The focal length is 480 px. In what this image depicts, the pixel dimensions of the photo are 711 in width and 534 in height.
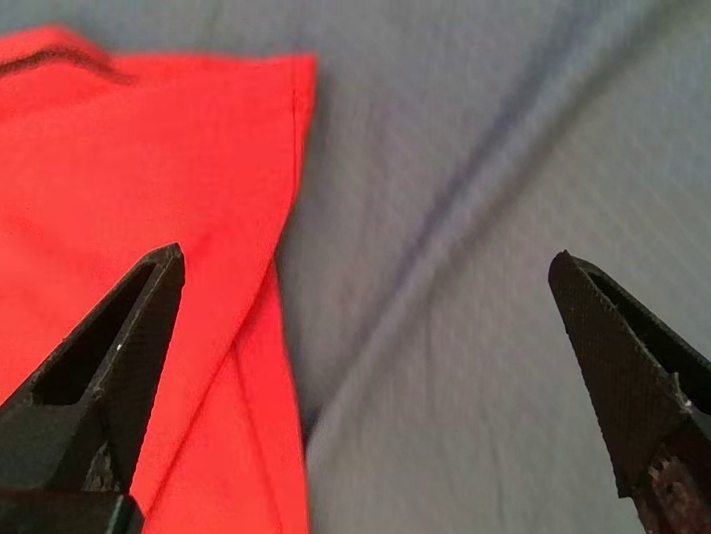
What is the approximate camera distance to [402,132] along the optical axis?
183 mm

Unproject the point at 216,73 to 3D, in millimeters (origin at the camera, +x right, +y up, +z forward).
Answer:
(-54, 75, 180)

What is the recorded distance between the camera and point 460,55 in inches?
7.07

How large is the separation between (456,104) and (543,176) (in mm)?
42

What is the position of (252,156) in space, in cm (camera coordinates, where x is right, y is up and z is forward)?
(-4.0, 4.3, 17.8)

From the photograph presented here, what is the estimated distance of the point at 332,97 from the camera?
18.8 cm

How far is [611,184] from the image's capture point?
0.171m

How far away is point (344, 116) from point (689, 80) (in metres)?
0.122

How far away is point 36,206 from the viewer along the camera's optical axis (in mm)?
182

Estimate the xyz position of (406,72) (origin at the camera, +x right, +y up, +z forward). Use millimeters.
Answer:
(19, 75, 183)

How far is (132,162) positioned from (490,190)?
0.447 ft

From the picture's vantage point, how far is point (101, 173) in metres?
0.181

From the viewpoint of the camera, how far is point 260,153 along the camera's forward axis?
0.584 ft

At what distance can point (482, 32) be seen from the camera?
178 mm

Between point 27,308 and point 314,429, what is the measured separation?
0.127 m

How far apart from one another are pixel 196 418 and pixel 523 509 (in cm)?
12.2

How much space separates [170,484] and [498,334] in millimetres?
133

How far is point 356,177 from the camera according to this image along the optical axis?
7.33 inches
